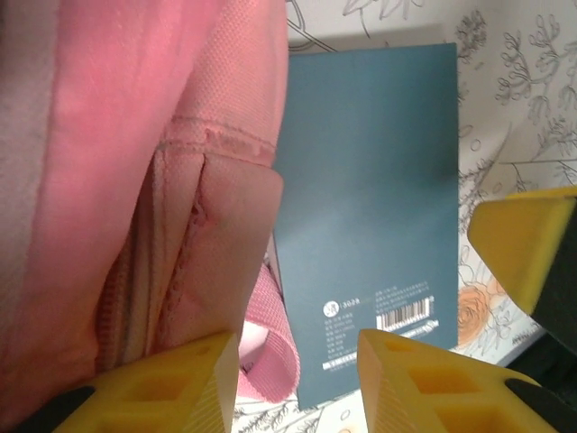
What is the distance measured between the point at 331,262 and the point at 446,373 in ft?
0.254

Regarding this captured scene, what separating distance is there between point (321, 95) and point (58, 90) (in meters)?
0.090

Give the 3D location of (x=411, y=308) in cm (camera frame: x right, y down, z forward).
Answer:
(5.7, 4.3, 16.6)

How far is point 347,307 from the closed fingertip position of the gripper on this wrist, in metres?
0.064

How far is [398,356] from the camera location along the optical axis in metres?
0.073

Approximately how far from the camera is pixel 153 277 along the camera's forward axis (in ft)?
0.273

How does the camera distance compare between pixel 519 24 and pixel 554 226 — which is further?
pixel 519 24

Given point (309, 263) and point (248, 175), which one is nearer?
point (248, 175)

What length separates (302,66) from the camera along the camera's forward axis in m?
0.124

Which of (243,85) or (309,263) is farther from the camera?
(309,263)

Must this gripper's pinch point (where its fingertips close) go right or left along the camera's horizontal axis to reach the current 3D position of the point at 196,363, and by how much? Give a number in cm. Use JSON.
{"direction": "left", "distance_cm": 2.2}

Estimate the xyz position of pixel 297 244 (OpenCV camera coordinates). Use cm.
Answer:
(0.2, 1.1, 13.9)

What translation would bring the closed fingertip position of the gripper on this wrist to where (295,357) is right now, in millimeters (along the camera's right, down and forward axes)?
(0, 20, 42)

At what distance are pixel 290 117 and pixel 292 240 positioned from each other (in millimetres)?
46

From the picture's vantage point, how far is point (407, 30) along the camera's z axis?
0.496 ft

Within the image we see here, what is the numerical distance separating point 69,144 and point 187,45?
0.033m

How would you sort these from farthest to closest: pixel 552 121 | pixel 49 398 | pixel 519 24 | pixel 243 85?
pixel 552 121
pixel 519 24
pixel 243 85
pixel 49 398

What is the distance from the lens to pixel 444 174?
15.7 cm

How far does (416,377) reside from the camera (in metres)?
0.070

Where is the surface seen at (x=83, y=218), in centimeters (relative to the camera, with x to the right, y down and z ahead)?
(-3.9, 0.0, 6.5)

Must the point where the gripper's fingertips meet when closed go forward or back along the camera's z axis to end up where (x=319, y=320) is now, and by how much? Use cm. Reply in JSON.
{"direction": "forward", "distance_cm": 5.6}

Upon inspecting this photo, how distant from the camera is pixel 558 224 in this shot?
0.311 feet

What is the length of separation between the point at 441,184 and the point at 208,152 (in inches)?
4.46

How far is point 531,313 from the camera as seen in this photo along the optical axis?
0.101 m

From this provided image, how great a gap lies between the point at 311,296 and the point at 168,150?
8.9 centimetres

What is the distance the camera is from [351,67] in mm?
130

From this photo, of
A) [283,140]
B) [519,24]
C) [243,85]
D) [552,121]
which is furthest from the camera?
[552,121]
